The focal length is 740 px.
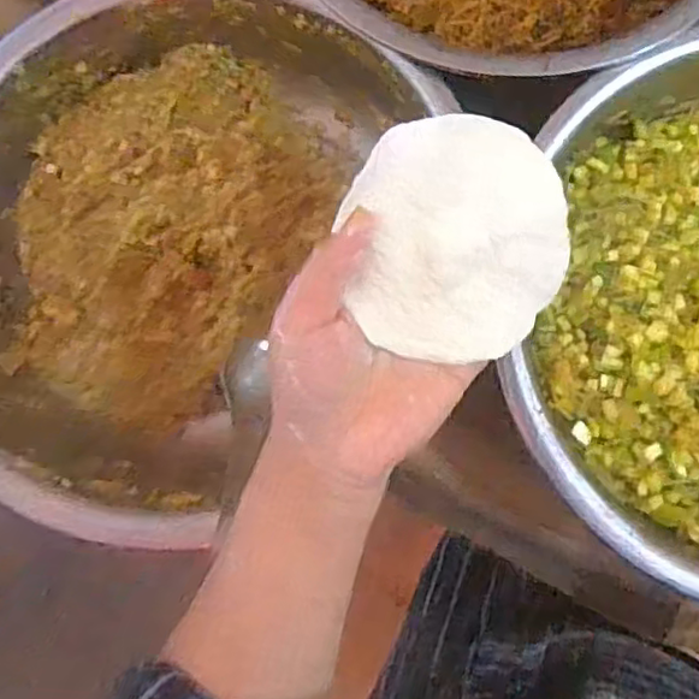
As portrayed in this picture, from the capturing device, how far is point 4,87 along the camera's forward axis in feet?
1.653

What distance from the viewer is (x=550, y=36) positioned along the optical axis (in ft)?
1.573

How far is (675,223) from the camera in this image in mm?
468

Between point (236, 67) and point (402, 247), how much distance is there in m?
0.290

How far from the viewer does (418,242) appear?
0.317 meters

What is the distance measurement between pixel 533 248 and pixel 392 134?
8.0 centimetres

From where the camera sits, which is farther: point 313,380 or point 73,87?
point 73,87

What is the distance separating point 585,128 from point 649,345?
0.462 feet

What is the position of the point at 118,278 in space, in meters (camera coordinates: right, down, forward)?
(-0.150, -0.053, 0.545)

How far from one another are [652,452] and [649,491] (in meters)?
0.023

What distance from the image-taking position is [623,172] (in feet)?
1.517

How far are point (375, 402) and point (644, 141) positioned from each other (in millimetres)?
281

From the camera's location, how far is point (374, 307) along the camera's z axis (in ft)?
1.074

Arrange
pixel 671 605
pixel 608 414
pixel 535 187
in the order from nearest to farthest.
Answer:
pixel 535 187, pixel 608 414, pixel 671 605

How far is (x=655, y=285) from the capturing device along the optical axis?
1.436 feet

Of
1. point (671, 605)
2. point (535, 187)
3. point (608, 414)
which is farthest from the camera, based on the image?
point (671, 605)

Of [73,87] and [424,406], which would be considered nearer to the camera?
[424,406]

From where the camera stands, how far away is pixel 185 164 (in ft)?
1.712

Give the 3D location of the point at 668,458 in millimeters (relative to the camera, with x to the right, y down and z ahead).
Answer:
(184, 63, 417)

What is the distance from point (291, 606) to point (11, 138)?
355 mm

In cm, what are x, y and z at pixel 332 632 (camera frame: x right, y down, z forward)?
(-0.3, 12.0, 36.2)

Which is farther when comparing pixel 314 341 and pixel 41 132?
pixel 41 132

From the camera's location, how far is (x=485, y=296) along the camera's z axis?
329mm
